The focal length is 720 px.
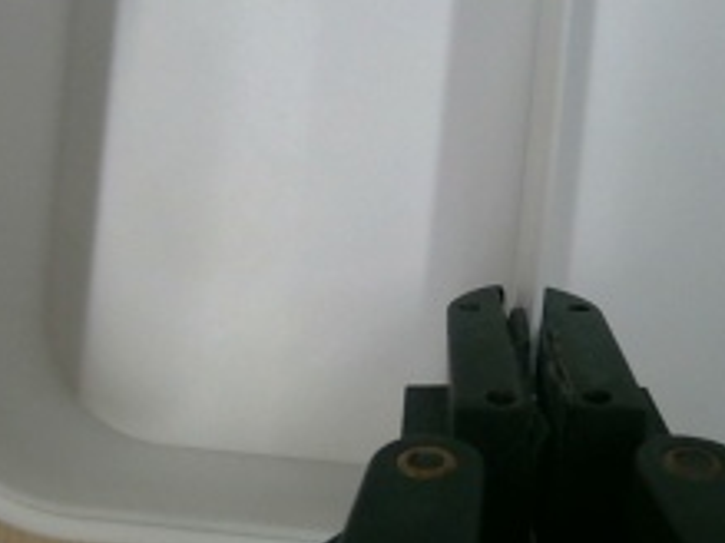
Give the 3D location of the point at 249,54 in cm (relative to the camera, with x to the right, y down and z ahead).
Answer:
(-2.3, -4.5, 15.7)

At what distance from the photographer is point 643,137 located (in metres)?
0.149

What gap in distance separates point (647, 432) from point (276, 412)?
98 millimetres

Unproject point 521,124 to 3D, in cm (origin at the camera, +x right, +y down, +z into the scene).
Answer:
(3.4, -3.1, 15.2)

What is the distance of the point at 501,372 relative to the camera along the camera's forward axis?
8.5cm

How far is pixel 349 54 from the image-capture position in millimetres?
155

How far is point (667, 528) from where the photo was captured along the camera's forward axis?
0.198 ft

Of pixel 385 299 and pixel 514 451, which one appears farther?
pixel 385 299

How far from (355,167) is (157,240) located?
45mm

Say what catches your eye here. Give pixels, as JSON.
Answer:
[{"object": "divider", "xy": [547, 110]}]

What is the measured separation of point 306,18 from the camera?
15.5 cm

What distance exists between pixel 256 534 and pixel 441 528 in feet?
0.175

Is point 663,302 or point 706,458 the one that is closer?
point 706,458

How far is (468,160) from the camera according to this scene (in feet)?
0.503

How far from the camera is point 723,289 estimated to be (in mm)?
150

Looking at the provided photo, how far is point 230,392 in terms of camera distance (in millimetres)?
160
